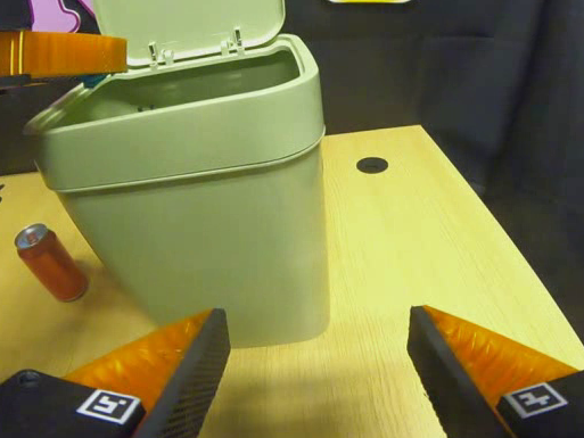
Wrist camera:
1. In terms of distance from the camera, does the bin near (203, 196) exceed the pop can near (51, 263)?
Nope
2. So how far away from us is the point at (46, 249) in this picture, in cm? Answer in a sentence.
The point at (46, 249) sits 37.6 centimetres from the camera.
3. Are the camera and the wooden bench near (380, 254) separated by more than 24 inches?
Nope
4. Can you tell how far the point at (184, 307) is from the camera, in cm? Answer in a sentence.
From the lens, the point at (184, 307) is about 30.3 centimetres away.
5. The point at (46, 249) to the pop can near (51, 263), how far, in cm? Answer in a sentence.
The actual distance between the point at (46, 249) and the pop can near (51, 263) is close to 2.3 centimetres.
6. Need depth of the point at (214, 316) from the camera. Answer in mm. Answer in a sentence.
From the viewpoint of this photo, the point at (214, 316) is 146 millimetres away.
